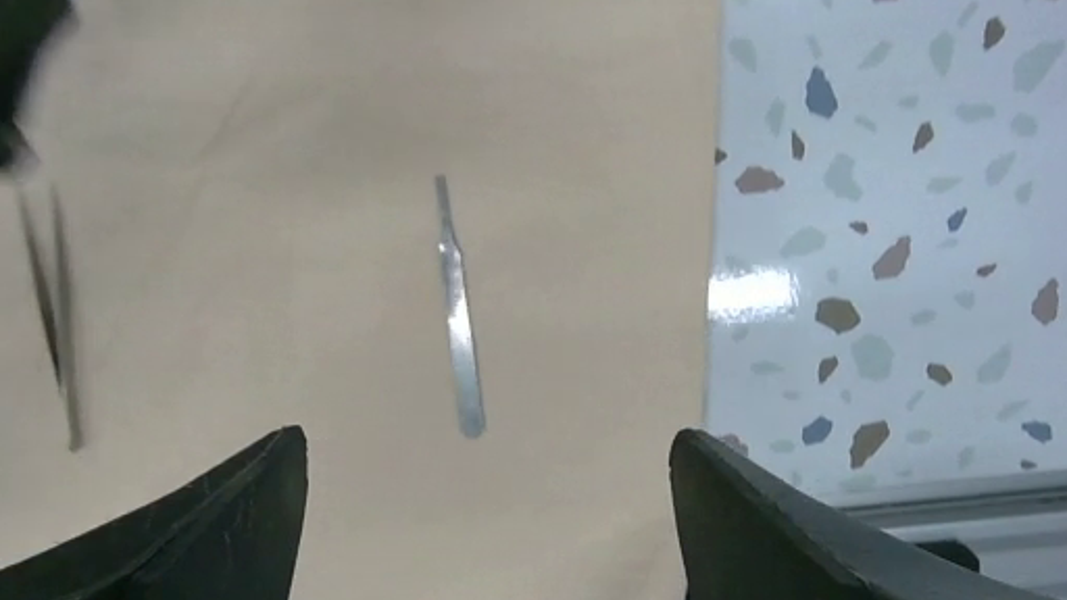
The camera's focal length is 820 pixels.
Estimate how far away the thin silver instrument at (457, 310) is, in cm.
38.7
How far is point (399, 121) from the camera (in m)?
0.36
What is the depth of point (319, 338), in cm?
39.0
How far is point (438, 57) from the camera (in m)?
0.35
